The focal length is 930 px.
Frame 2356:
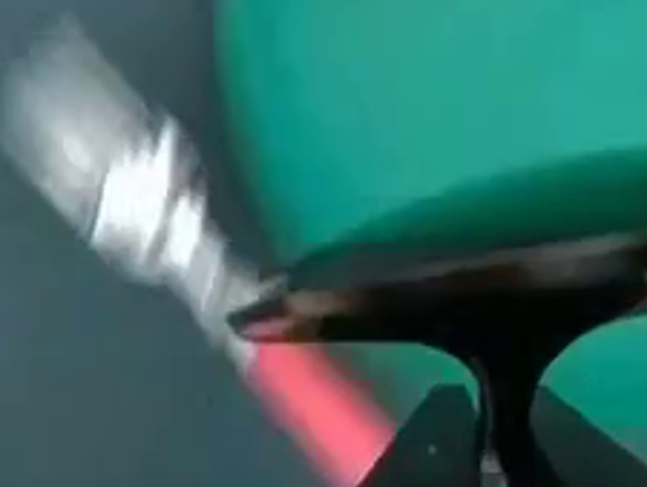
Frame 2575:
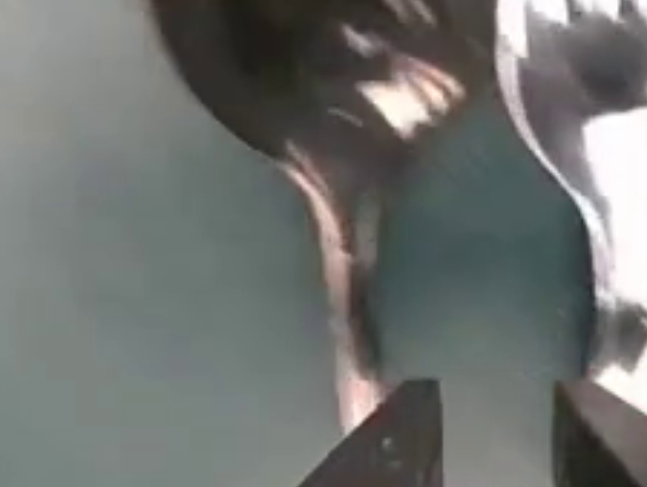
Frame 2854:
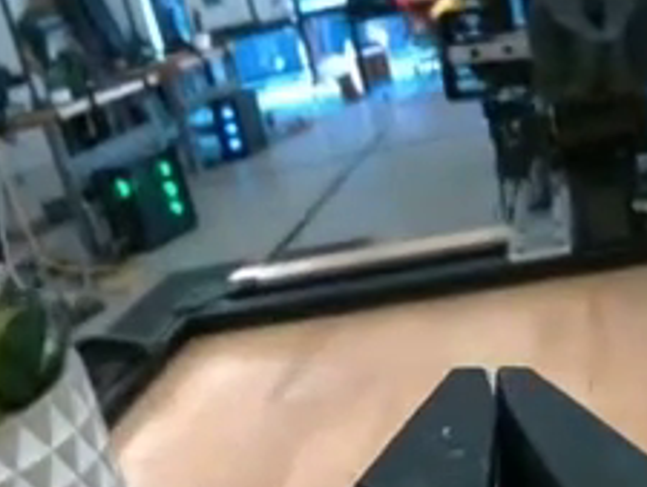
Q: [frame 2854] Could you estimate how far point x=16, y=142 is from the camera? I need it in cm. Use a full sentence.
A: From the lens, point x=16, y=142 is about 502.0 cm away.
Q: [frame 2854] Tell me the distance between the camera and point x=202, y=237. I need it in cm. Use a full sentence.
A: Point x=202, y=237 appears at a camera distance of 468.9 cm.
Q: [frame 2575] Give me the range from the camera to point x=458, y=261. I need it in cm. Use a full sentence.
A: Looking through the camera, point x=458, y=261 is about 12.2 cm away.
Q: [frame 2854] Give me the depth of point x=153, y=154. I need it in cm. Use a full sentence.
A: Judging by eye, point x=153, y=154 is 513.0 cm from the camera.
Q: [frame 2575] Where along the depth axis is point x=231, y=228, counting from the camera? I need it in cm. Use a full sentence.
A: Measured from the camera, point x=231, y=228 is 12.3 cm away.
